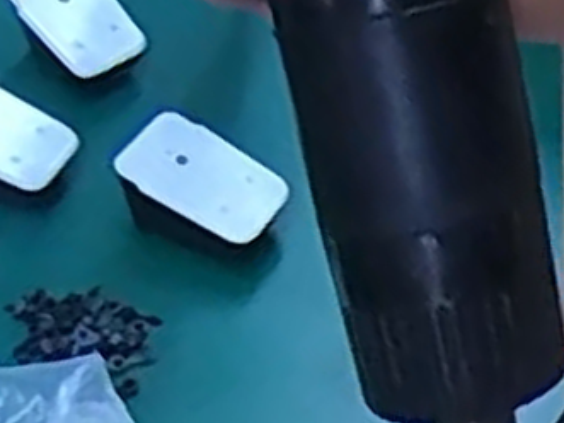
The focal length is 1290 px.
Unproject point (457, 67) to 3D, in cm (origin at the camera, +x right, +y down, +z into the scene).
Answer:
(2.5, -2.0, 18.1)

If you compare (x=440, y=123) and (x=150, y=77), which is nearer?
(x=440, y=123)

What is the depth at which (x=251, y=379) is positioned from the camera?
0.533 m

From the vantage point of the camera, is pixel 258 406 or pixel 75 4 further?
pixel 75 4

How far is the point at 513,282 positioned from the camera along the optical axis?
0.191 meters

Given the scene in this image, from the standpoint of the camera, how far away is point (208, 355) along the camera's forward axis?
54.4 cm

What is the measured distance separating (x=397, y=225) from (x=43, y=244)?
41.4 cm

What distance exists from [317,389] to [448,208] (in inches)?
13.85

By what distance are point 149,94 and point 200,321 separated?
14.4 centimetres

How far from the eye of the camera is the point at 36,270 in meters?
0.572

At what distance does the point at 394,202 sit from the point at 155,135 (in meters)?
0.396

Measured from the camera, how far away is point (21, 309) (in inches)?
22.09

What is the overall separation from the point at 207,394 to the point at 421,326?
350 millimetres

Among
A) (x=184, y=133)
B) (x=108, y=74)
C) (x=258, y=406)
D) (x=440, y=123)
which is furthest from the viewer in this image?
(x=108, y=74)

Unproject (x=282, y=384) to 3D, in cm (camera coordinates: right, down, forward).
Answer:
(0.0, 7.0, 53.2)

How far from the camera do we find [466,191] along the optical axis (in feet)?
0.605

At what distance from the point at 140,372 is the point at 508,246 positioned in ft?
1.197

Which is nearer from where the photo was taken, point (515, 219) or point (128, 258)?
point (515, 219)

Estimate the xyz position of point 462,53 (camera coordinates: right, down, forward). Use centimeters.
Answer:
(2.6, -2.2, 18.2)

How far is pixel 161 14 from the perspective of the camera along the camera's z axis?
26.42 inches

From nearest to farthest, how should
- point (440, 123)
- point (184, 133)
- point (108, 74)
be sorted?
point (440, 123)
point (184, 133)
point (108, 74)

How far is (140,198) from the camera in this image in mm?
569

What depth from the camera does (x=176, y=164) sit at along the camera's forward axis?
0.570 m
